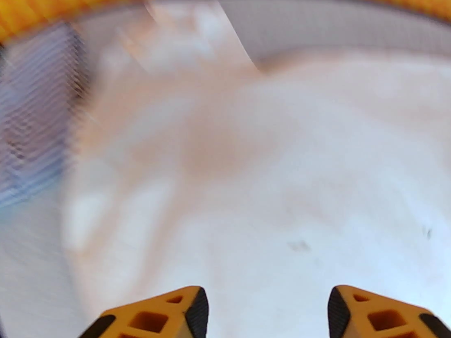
Looking at the image, how far left or right of the fingertips is the white cloth seen at (x=320, y=172)? A rough figure will do. -> Right 7 cm.
How far would the fingers have to move in a straight line to touch the striped cloth seen at (x=42, y=72)? A rough figure will do. -> 31 cm.
If I'm looking through this camera, how far away is the white cloth seen at (x=320, y=172)? A rough figure will do. -> 26 cm.
